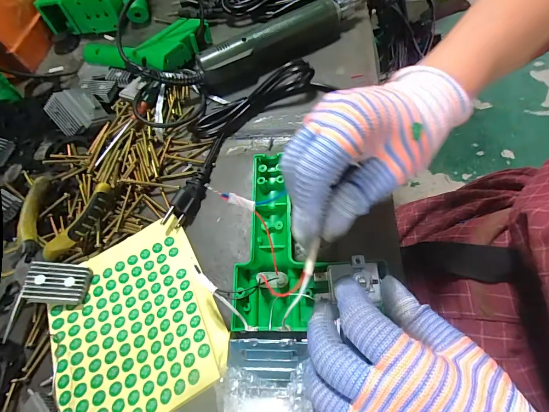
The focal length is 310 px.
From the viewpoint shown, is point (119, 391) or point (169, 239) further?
point (169, 239)

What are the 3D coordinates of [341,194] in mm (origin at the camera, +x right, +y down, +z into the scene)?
(39, -7, 183)

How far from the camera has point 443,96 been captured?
0.610 feet

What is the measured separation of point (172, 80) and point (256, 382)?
32.9cm

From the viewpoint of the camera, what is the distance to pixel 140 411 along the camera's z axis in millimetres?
216

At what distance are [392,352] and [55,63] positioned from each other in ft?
1.884

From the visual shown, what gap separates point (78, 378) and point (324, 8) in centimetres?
45.6

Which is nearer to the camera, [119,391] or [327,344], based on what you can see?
[327,344]

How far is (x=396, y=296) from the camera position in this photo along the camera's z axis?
201 millimetres

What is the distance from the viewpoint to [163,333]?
0.241 metres

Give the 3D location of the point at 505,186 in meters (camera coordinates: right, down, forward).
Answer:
(0.258, -0.022, 0.344)

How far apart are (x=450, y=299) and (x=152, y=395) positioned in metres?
0.265

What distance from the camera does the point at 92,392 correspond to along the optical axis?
22.8cm

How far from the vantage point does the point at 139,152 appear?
343mm

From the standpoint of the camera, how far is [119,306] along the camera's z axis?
0.866ft

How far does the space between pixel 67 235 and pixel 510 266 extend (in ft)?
1.273

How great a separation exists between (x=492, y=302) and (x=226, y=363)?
22.6 centimetres

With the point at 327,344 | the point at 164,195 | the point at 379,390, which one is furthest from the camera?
the point at 164,195

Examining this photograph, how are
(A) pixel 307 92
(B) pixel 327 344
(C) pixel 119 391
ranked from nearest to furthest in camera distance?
1. (B) pixel 327 344
2. (C) pixel 119 391
3. (A) pixel 307 92

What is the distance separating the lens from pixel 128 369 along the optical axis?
0.766 ft

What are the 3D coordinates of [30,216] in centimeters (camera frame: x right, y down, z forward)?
(-24.5, 1.0, 30.9)

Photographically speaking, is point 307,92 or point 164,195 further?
point 307,92

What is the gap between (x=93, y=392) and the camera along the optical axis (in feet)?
0.749
